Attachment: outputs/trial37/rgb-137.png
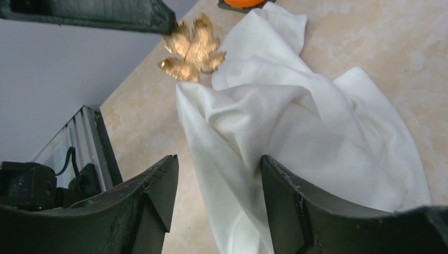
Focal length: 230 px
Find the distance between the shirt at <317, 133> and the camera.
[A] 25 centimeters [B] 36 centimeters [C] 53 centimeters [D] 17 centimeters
D
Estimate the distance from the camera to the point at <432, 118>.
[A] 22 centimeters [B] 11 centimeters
A
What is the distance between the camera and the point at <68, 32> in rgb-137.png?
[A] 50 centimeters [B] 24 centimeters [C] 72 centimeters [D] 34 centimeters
A
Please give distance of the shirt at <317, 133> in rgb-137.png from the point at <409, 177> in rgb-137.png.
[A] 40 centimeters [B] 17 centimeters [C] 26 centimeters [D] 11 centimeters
D
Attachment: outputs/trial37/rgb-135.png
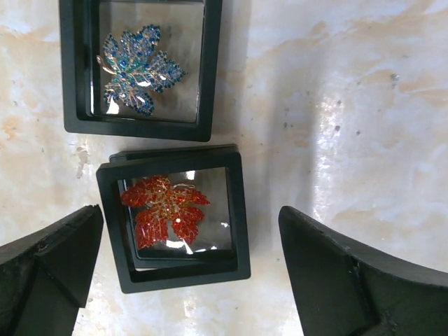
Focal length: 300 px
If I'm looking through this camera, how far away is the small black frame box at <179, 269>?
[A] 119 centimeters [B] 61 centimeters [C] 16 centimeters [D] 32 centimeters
C
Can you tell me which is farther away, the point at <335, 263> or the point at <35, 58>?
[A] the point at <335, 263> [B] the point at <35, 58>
B
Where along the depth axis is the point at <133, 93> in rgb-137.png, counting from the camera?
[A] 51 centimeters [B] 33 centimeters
A
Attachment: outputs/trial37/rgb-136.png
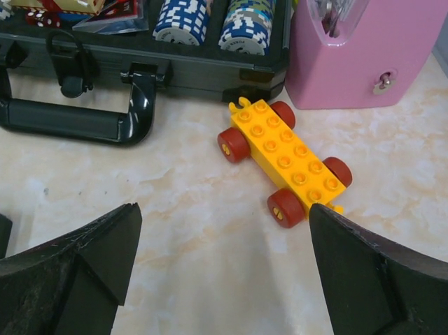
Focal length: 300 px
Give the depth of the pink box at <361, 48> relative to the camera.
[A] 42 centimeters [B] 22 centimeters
B
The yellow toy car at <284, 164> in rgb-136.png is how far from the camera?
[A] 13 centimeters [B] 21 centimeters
B
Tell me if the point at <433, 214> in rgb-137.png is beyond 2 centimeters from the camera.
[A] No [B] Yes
B
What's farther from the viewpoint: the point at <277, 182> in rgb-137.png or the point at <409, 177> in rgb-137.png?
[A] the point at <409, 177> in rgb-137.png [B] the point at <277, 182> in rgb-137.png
A
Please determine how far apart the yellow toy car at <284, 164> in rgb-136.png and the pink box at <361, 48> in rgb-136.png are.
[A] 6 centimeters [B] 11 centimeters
B
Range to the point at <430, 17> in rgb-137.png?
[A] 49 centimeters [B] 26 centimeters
B
